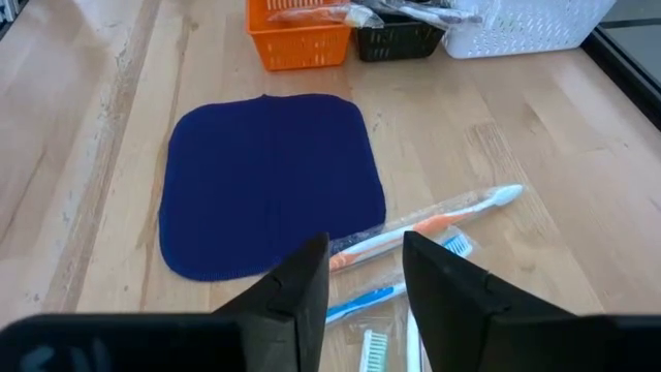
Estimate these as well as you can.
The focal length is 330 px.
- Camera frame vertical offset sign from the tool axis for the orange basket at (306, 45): up
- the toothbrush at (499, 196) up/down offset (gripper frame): down 5.0cm
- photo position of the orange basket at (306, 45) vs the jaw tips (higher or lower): higher
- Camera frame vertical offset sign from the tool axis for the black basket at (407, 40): up
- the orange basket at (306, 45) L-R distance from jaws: left 3.9cm
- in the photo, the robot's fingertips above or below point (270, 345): above
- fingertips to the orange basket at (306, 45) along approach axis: 28.9cm
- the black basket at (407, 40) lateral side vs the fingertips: right
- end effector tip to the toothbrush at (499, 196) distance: 21.5cm
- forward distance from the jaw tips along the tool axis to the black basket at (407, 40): 30.4cm
